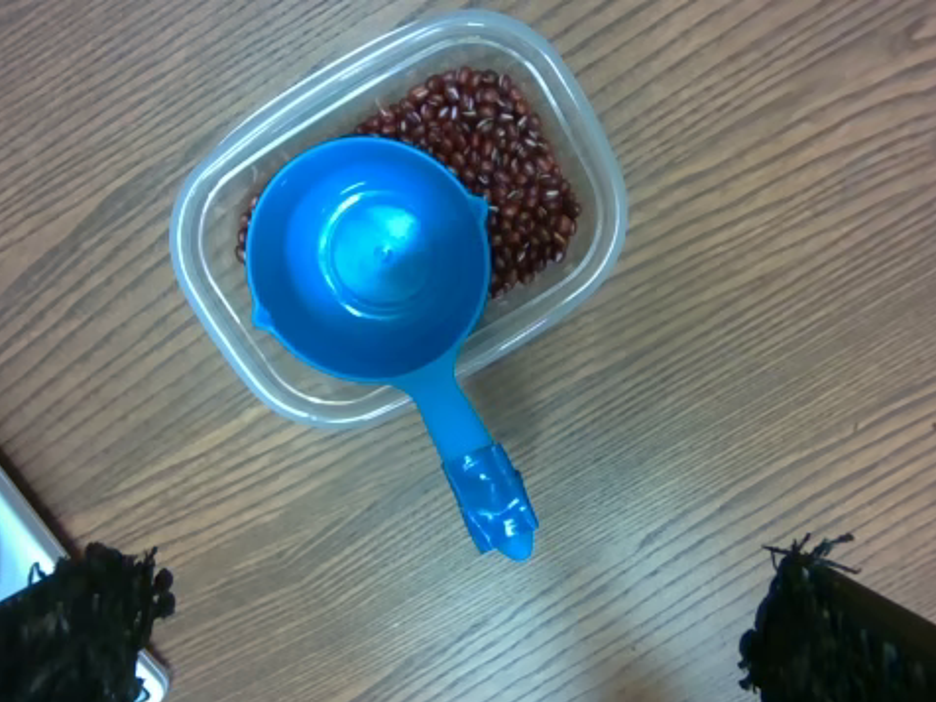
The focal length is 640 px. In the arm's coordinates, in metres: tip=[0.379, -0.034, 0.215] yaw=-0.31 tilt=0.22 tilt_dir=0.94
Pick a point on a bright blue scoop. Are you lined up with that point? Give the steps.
Bright blue scoop: pixel (364, 244)
Spot straight below the gripper: (436, 360)
Offset right in the image ≈ -0.029 m
Offset up in the image ≈ 0.039 m
Image right, in the arm's axes = (cos(yaw), sin(yaw)) = (cos(-0.31), sin(-0.31)) = (0.952, -0.305)
Image up, in the arm's axes = (-sin(yaw), cos(yaw)) = (0.305, 0.952)
Move = offset right × image right + offset up × image up = -0.029 × (0.952, -0.305) + 0.039 × (0.305, 0.952) = (-0.016, 0.046) m
Goal = tip + move = (0.379, -0.034) + (-0.016, 0.046) = (0.363, 0.012) m
Length of the move = √((-0.016)² + 0.046²) = 0.049 m
Lined up (within 0.02 m)? 0.049 ≥ 0.02, so no
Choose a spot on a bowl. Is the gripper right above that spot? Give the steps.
Bowl: pixel (482, 40)
Spot straight below the gripper: (436, 360)
Offset right in the image ≈ 0.016 m
Offset up in the image ≈ 0.111 m
Image right, in the arm's axes = (cos(yaw), sin(yaw)) = (cos(-0.31), sin(-0.31)) = (0.952, -0.305)
Image up, in the arm's axes = (-sin(yaw), cos(yaw)) = (0.305, 0.952)
Move = offset right × image right + offset up × image up = 0.016 × (0.952, -0.305) + 0.111 × (0.305, 0.952) = (0.049, 0.101) m
Goal = tip + move = (0.379, -0.034) + (0.049, 0.101) = (0.428, 0.067) m
Length of the move = √(0.049² + 0.101²) = 0.112 m
Lined up (within 0.02 m)? 0.112 ≥ 0.02, so no
